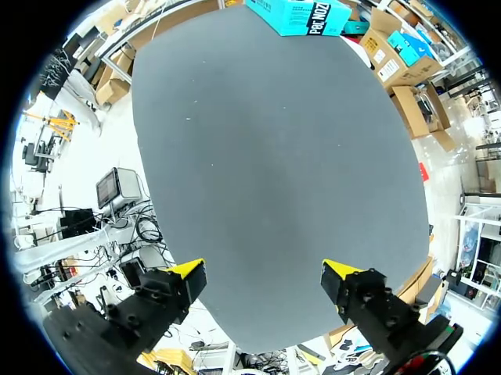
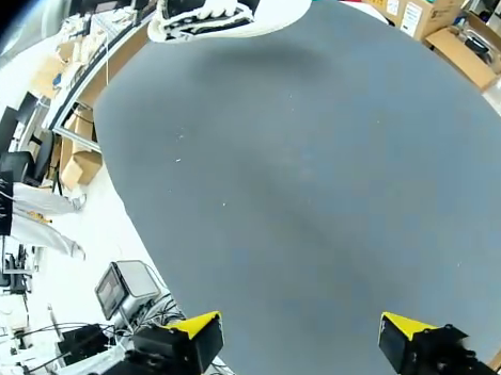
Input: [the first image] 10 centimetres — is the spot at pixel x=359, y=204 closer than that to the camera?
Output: No
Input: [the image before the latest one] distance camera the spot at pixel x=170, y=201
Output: 30.6 centimetres
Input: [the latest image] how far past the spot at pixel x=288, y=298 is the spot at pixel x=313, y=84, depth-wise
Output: 7.8 centimetres
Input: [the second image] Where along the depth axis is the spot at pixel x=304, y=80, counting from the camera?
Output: 35.0 centimetres
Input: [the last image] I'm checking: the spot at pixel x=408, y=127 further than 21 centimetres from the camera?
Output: Yes
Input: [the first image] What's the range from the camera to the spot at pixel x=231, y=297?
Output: 31.0 centimetres
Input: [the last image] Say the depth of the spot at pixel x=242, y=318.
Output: 27.5 centimetres
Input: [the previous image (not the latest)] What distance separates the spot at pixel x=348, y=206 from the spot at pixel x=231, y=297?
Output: 31.7 centimetres
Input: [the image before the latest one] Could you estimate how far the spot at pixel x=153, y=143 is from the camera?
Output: 30.2 centimetres
